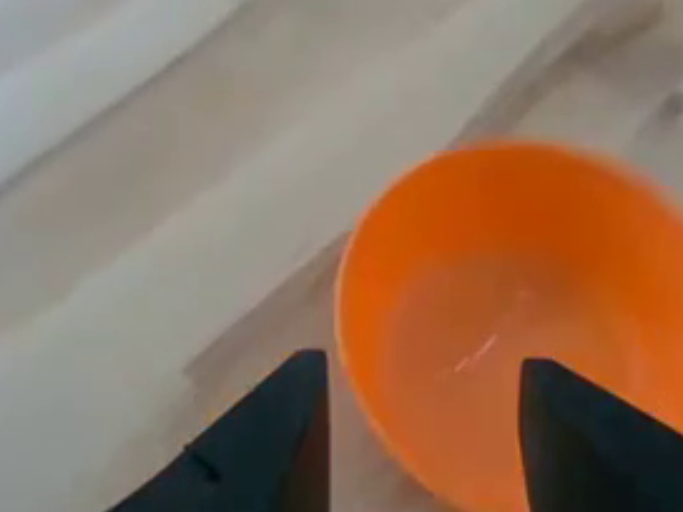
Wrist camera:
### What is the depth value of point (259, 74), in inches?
12.4 inches.

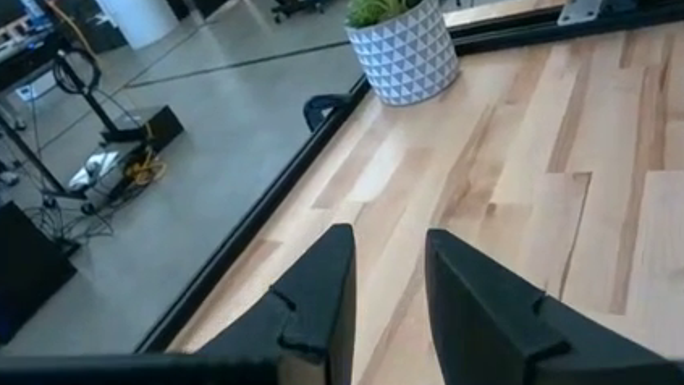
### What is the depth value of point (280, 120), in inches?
123.0 inches.

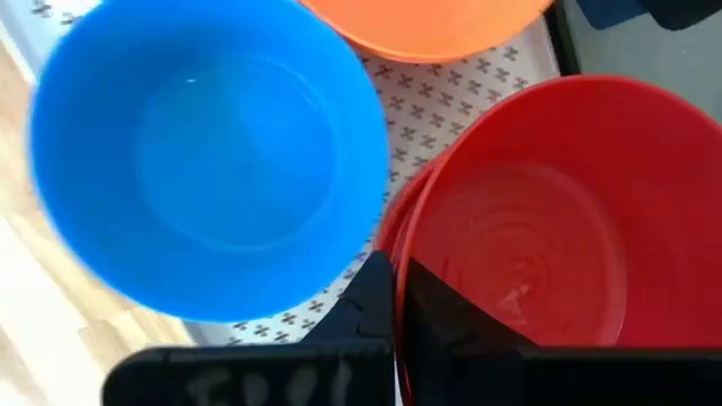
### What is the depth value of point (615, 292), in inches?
5.6 inches.

